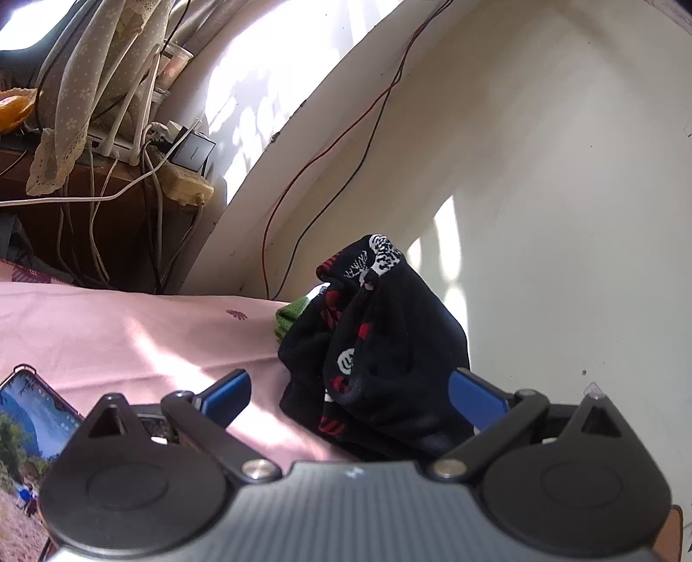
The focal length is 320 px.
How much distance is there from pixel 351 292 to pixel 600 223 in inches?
15.16

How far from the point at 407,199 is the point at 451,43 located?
32.4 cm

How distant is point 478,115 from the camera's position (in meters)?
0.436

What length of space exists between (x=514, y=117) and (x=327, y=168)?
1.095 feet

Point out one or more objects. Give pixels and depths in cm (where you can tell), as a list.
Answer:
- phone (26,415)
- cream wall (541,173): 40.3 cm
- power strip (186,186): 37.4 cm

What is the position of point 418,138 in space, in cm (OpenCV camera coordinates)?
(10.5, -25.9, 48.0)

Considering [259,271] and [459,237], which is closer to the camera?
[459,237]

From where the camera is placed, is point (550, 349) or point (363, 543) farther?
point (550, 349)

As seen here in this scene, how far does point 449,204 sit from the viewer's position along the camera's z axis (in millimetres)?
465

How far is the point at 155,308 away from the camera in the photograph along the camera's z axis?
249 millimetres

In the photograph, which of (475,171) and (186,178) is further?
(475,171)

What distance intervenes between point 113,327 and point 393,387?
0.766 ft

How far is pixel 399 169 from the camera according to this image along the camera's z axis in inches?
19.49

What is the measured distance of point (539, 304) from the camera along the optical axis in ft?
1.361

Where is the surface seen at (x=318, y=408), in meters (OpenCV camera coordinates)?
(-0.031, 0.097, 0.267)

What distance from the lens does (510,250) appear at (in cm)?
43.1

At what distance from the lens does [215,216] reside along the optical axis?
0.449m

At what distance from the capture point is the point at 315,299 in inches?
13.37
